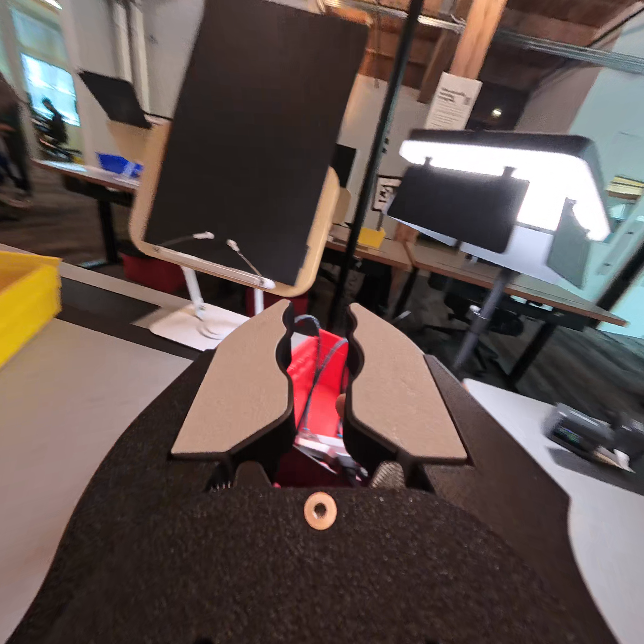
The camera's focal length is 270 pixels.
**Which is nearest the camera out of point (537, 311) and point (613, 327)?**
point (537, 311)

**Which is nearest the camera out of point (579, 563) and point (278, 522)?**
point (278, 522)

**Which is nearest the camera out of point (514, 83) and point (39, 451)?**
point (39, 451)

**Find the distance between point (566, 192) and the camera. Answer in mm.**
279

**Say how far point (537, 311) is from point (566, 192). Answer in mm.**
1689

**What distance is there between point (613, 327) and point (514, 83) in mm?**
4198

